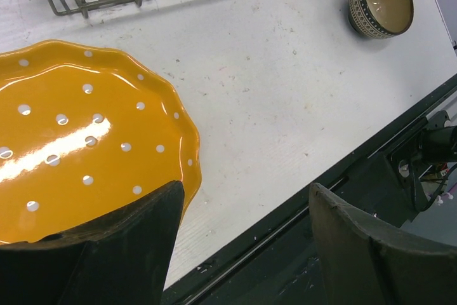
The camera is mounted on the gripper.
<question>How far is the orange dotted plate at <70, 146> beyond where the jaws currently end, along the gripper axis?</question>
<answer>approximately 0.068 metres</answer>
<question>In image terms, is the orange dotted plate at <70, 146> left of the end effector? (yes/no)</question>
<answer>yes</answer>
